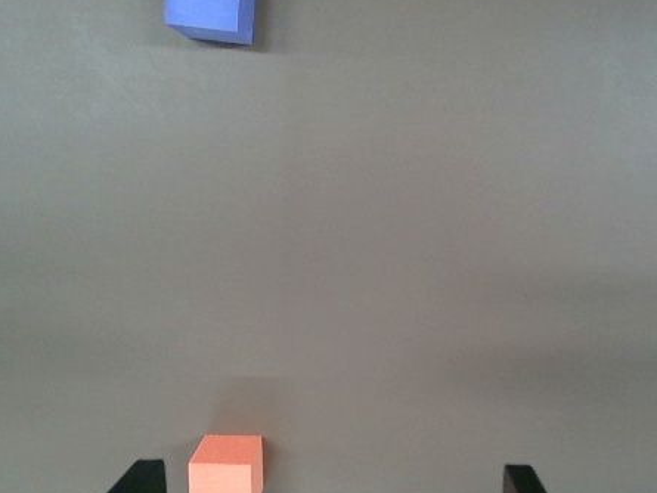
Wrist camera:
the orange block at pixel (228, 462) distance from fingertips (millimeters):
427
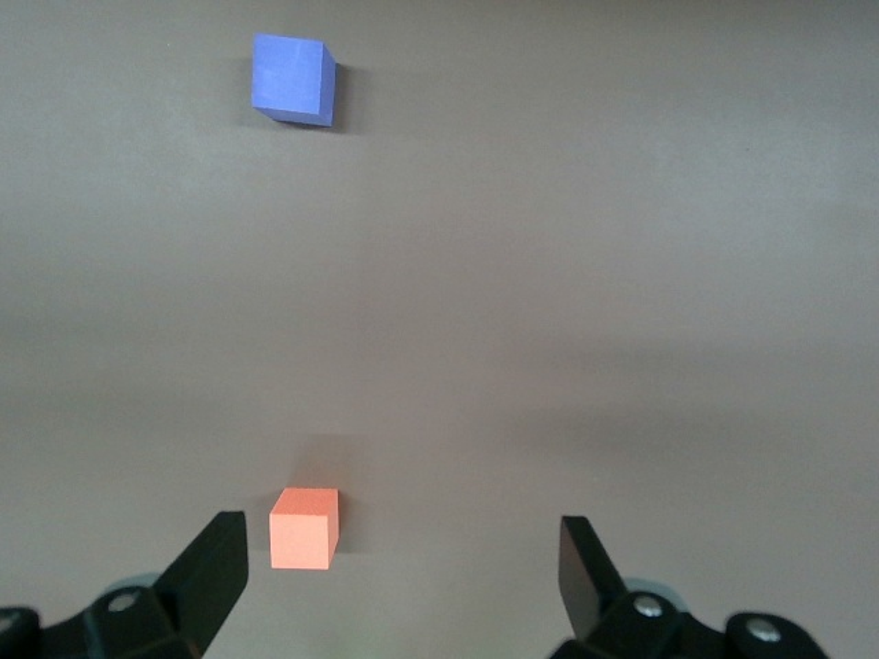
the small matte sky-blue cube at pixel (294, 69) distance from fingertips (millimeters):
423
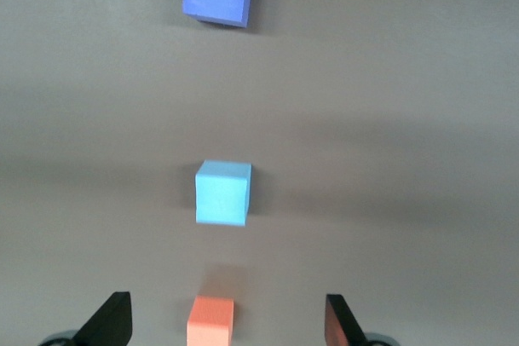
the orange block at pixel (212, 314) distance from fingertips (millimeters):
354
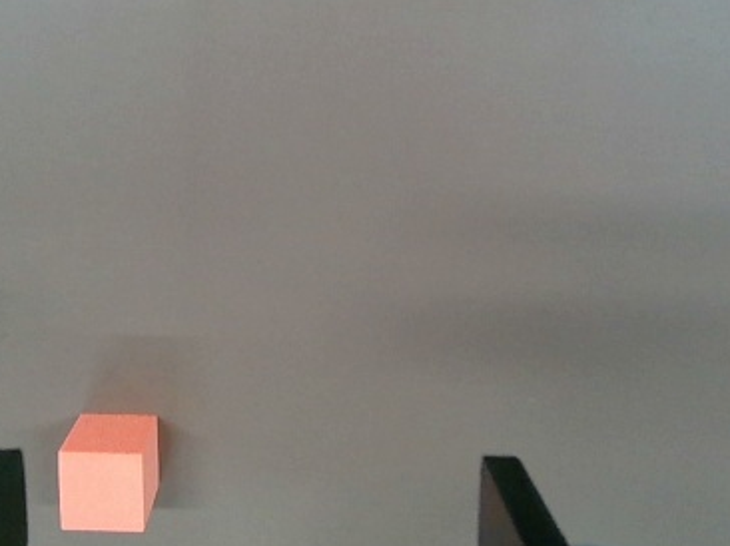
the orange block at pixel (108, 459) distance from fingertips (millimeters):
424
